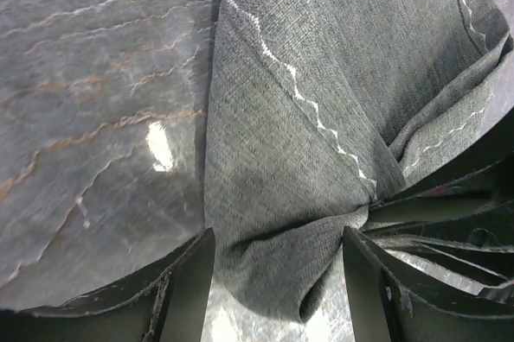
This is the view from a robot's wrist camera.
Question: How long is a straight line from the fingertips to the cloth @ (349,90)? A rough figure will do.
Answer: 9 cm

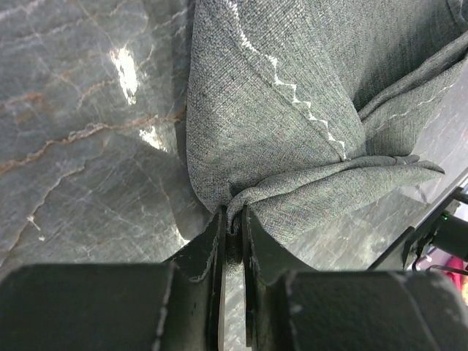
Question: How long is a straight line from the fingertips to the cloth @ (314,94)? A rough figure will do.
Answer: 8 cm

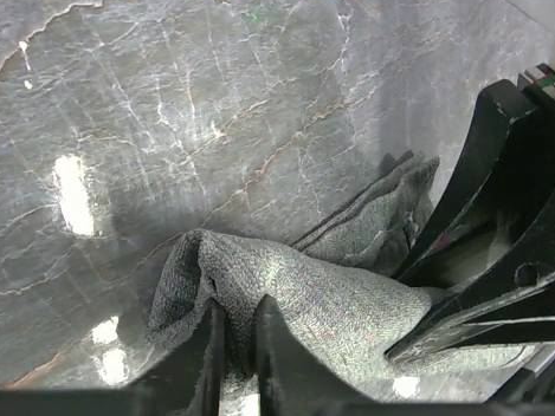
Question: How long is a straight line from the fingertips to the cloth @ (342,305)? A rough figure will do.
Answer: 5 cm

